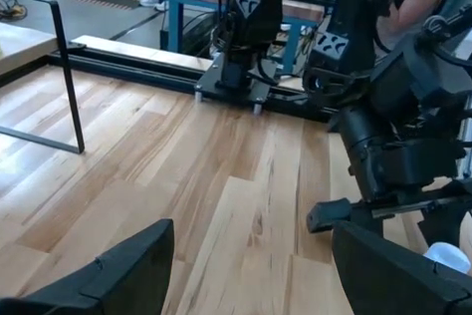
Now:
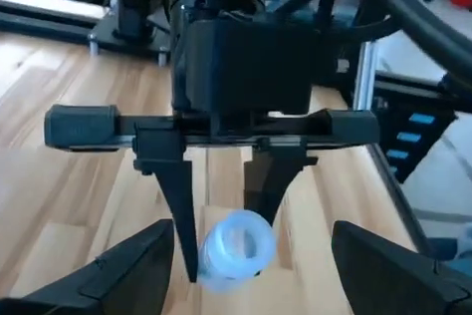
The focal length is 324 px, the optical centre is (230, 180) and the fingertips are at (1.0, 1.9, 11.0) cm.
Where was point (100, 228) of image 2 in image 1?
[196, 265]
